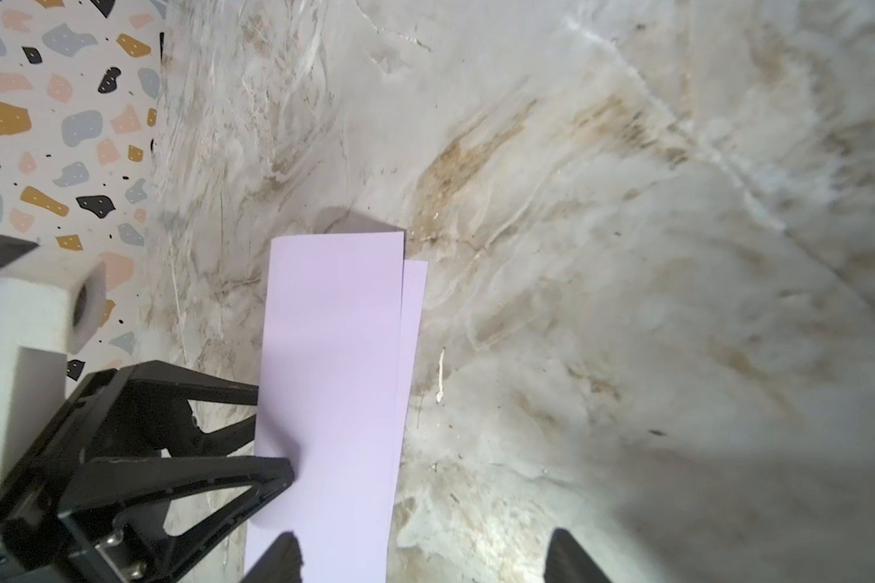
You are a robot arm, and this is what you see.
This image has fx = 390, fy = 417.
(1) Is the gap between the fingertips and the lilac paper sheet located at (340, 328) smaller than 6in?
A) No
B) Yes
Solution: B
